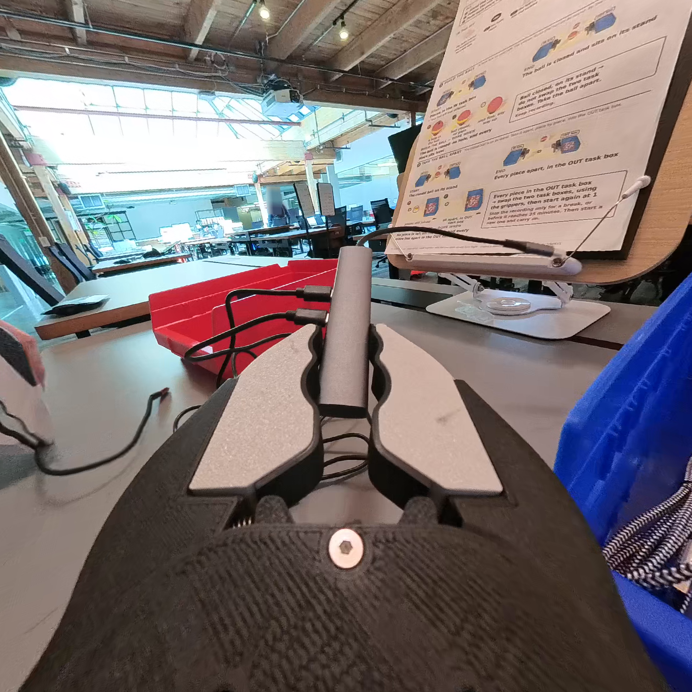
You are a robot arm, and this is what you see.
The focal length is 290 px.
Which is nearest the camera out of the spot at (x=75, y=508) and the spot at (x=0, y=138)?
The spot at (x=75, y=508), it seems.
Depth difference? the spot at (x=681, y=279) vs. the grey hub near (x=346, y=337).
Just about 132.1 cm.
Taking 9.5 cm as the threshold, is the spot at (x=71, y=535) beyond it from the camera?
Yes
Which of the spot at (x=438, y=452) or the spot at (x=168, y=87) is the shorter distance from the camera?
Should be the spot at (x=438, y=452).
depth from camera for the spot at (x=330, y=249)
It's about 362.7 cm away.
